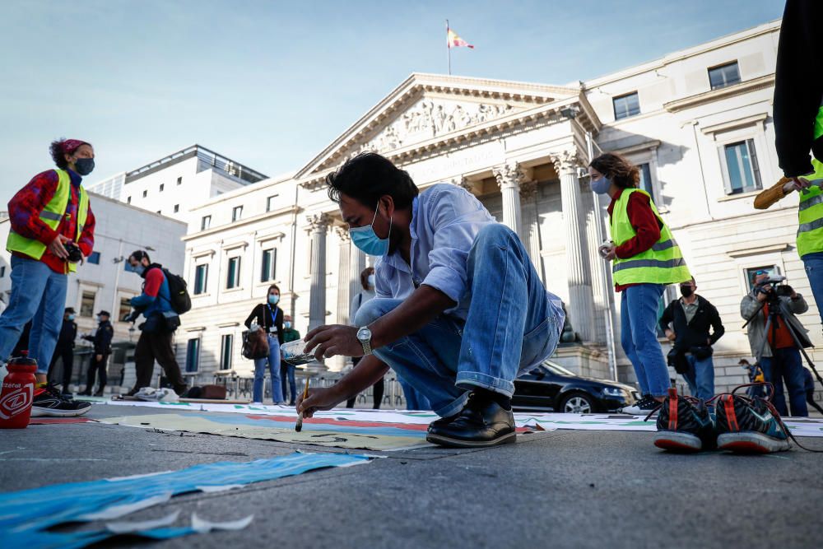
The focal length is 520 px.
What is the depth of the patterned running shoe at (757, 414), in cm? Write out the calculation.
Opposite edges: (715, 440), (791, 440)
Real span parallel to the image plane ≈ 23.8 cm
Span in the image = 791 - 715 = 76 px
Depth = focal length · real span / span in the image = 520 · 23.8 / 76 = 162.8 cm
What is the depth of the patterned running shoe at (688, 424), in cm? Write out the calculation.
Opposite edges: (673, 387), (673, 452)
Real span parallel to the image plane ≈ 21.3 cm
Span in the image = 452 - 387 = 65 px
Depth = focal length · real span / span in the image = 520 · 21.3 / 65 = 170.4 cm
